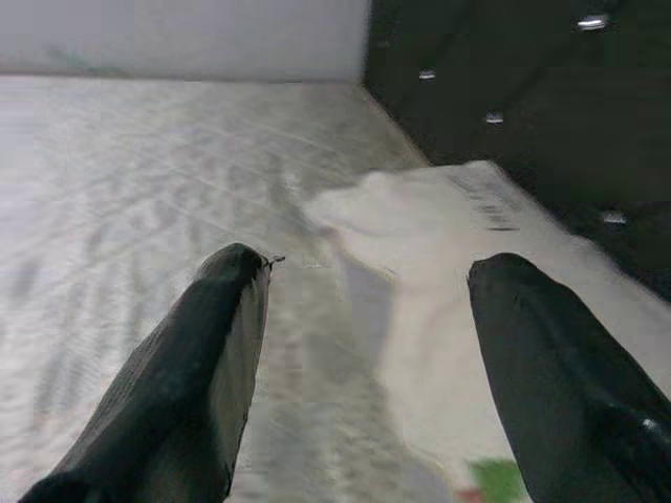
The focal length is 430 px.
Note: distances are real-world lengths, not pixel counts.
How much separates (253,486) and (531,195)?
0.569 metres

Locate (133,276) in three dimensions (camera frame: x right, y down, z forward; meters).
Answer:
(-0.293, 0.042, 0.618)

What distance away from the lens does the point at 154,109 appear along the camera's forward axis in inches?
41.77

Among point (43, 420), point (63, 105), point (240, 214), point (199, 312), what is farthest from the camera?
point (63, 105)

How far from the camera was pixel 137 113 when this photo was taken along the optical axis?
1.034 meters

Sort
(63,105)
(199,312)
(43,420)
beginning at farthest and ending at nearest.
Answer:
(63,105) → (43,420) → (199,312)

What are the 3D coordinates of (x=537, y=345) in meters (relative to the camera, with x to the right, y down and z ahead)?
(0.034, 0.016, 0.071)

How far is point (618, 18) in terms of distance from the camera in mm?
519

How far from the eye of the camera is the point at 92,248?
65.1cm

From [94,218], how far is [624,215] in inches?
30.73

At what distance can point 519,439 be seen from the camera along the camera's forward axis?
0.078 meters

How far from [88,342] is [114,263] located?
14.5cm

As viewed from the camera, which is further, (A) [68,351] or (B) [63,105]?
(B) [63,105]

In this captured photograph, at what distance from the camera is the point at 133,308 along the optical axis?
1.876 ft

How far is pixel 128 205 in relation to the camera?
2.445ft

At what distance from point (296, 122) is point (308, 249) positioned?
504 millimetres

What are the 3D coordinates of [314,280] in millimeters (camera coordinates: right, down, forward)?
(-34, 50, 657)

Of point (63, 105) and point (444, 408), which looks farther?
point (63, 105)

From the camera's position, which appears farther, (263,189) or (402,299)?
(263,189)

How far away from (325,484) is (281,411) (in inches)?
3.62

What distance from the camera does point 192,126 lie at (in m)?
1.012

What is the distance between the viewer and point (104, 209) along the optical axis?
730 mm

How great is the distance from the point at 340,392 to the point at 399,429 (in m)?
0.125
